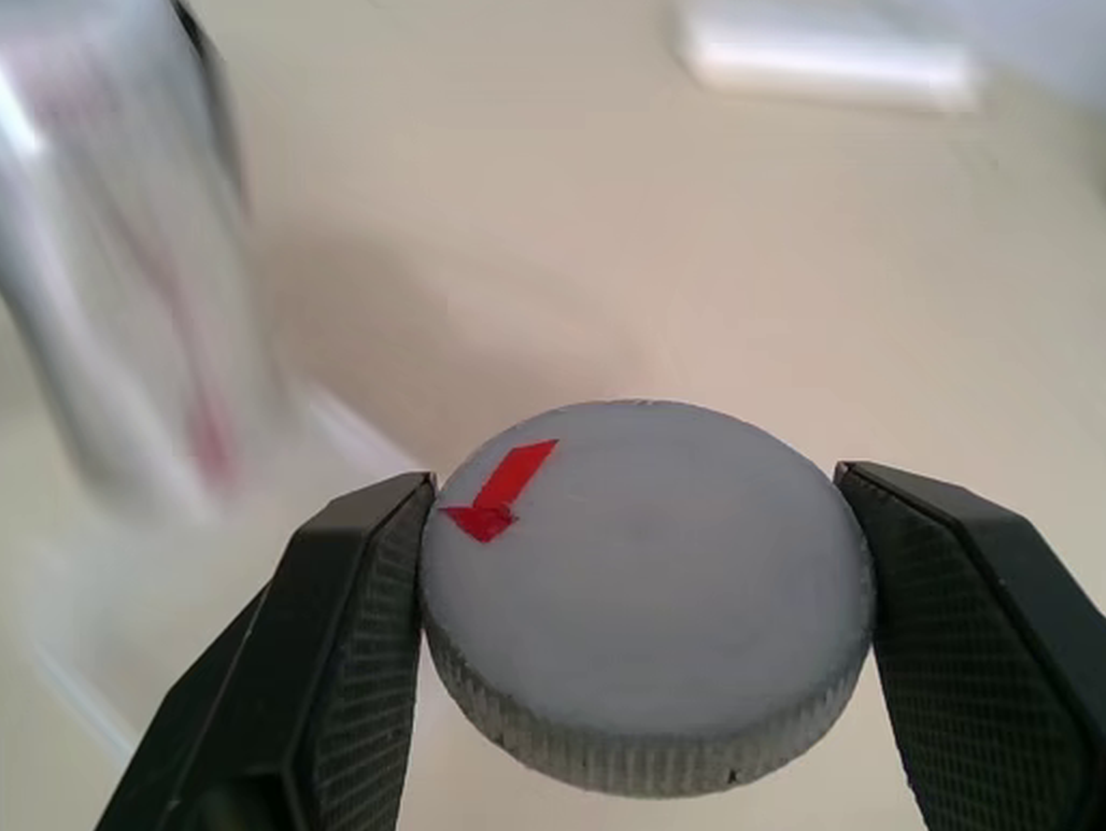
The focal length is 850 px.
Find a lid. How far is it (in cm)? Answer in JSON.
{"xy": [646, 588], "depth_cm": 8.5}
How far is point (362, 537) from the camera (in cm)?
7.6
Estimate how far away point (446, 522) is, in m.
0.092
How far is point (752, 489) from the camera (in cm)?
9.6
